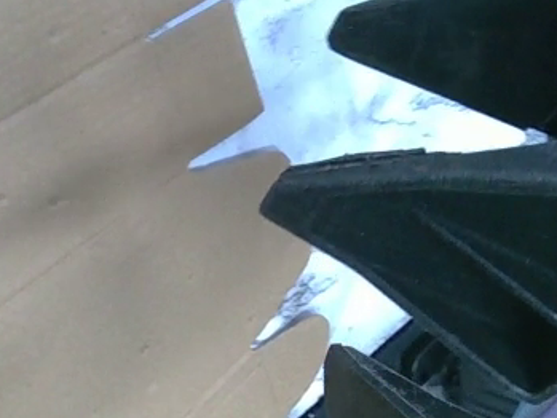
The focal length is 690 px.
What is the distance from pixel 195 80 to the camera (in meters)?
0.254

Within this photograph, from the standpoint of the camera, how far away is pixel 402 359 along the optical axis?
0.394 meters

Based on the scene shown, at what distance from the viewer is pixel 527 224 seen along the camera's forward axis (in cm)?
15.5

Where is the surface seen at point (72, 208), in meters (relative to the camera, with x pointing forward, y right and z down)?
(0.222, -0.068, -0.001)

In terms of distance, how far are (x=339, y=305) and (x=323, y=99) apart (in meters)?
0.100

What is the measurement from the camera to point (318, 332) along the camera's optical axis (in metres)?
0.335

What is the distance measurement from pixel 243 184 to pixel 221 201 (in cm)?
1.3

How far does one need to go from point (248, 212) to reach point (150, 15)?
0.089 meters

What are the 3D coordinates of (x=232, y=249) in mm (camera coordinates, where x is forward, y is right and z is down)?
(282, -19, 17)

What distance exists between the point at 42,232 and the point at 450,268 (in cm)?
12.4

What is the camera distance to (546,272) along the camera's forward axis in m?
0.161

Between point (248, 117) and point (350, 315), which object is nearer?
point (248, 117)

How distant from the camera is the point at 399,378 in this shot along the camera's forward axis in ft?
0.409

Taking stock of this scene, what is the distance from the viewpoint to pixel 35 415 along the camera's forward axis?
223mm

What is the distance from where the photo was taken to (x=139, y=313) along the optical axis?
25.1cm

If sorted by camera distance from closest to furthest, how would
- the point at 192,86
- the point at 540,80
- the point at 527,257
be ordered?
the point at 527,257
the point at 540,80
the point at 192,86

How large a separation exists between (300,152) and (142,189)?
3.30 inches

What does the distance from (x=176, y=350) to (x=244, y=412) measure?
57mm

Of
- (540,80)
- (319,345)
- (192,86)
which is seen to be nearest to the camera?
(540,80)

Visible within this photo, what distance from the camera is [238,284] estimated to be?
0.288 metres

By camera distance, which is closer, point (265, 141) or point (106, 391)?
point (106, 391)

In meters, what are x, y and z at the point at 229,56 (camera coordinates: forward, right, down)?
(0.264, -0.019, -0.056)

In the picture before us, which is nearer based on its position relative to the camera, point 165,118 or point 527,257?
point 527,257
